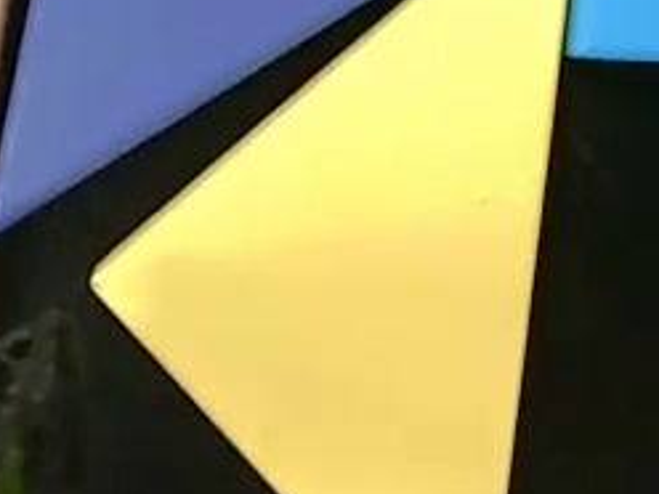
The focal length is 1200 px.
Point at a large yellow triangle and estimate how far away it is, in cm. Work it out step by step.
Position in the image: (333, 290)
Opposite edges: (131, 239), (529, 287)
Size in the image = √((529 − 131)² + (287 − 239)²) = 401 px
True size ≈ 4.6 cm
Distance from the camera = focal length × true size / size in the image = 1200 × 4.6 / 401 = 13.8 cm
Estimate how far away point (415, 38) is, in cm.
13.3
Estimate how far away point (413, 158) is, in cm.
13.6
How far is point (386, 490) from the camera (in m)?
0.143
